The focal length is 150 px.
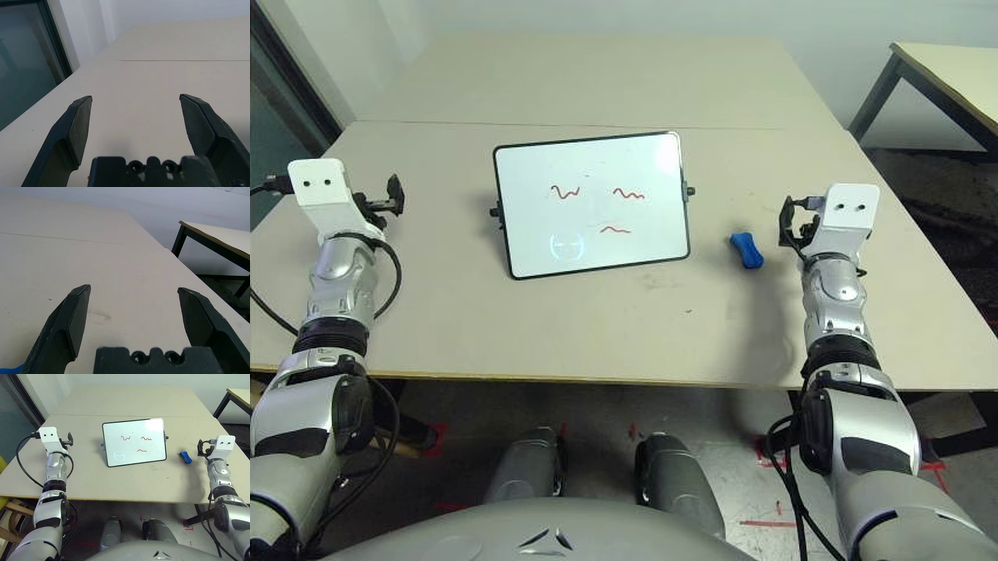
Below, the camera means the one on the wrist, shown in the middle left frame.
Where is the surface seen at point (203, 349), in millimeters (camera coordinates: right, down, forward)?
(32, 27, 60)

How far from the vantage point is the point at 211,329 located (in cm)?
7.7

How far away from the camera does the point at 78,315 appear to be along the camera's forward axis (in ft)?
0.299

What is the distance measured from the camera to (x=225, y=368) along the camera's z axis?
0.232ft

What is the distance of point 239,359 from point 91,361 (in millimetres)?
119

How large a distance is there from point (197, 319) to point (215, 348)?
1.8 cm

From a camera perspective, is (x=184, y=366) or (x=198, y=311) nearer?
(x=184, y=366)

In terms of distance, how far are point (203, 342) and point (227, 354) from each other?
0.013m

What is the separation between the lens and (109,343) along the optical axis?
0.159 meters

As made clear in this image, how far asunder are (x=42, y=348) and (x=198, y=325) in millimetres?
83

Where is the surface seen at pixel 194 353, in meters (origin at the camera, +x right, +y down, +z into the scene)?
(0.027, 0.028, 0.058)

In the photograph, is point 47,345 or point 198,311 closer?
point 47,345

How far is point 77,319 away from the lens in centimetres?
9.0

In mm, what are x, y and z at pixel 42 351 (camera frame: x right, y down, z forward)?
(-33, 29, 62)

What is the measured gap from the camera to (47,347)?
0.064 meters

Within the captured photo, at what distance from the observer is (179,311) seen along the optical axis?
212mm

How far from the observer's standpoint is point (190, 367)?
5.4 cm

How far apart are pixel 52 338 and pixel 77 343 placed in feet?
0.079

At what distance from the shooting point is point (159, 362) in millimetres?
55
